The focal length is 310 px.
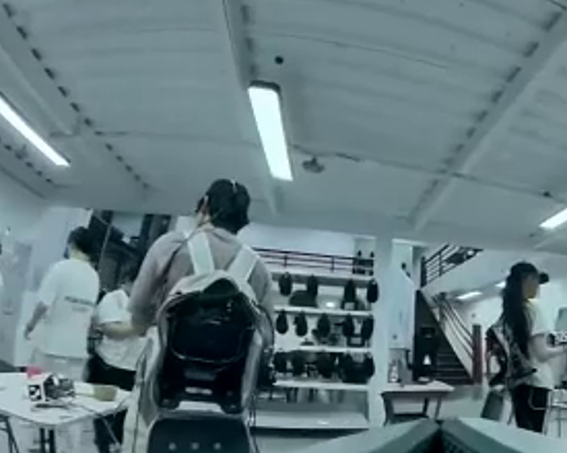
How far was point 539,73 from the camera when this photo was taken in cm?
146.4

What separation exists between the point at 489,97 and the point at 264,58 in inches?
68.03

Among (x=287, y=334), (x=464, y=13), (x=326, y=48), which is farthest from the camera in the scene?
(x=287, y=334)

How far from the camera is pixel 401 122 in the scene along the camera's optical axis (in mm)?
2592

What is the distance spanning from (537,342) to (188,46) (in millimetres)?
3116

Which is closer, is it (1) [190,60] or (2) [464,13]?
(2) [464,13]

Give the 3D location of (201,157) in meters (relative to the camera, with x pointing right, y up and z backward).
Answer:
(-0.947, 0.771, -3.818)

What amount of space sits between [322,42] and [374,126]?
949mm

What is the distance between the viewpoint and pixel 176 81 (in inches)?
107.56

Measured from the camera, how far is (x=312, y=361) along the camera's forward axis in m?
3.420

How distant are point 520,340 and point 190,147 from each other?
360.8 centimetres

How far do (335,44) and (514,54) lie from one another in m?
1.225

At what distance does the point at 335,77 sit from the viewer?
7.649ft

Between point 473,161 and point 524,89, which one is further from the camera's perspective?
point 473,161

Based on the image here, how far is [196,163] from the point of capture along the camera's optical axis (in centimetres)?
397.8

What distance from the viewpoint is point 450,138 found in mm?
2591

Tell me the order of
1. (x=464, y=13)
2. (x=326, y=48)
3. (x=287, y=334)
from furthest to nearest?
(x=287, y=334)
(x=326, y=48)
(x=464, y=13)

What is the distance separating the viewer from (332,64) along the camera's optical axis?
2.230 m

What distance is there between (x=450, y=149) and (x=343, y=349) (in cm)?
246.6

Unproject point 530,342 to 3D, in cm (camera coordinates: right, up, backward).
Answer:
(134.9, -67.0, -129.5)

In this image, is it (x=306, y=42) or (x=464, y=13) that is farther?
(x=306, y=42)

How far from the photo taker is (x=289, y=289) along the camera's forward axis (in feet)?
11.975

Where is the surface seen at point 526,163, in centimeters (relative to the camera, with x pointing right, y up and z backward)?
(239.9, 75.7, -253.5)
